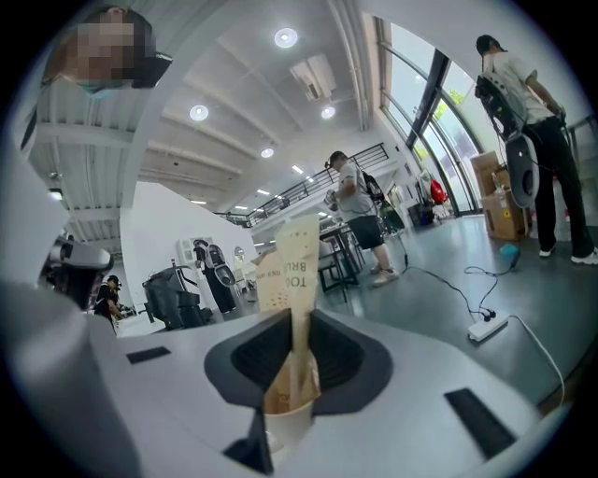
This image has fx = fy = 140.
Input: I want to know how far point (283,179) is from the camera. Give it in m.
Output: approximately 7.89 m
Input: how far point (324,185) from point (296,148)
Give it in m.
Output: approximately 2.45 m
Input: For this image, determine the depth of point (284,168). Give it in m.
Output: approximately 6.76 m
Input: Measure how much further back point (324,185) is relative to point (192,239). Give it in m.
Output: approximately 2.71 m
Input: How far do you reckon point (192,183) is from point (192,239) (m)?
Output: approximately 5.24 m
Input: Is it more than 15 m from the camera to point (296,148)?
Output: no
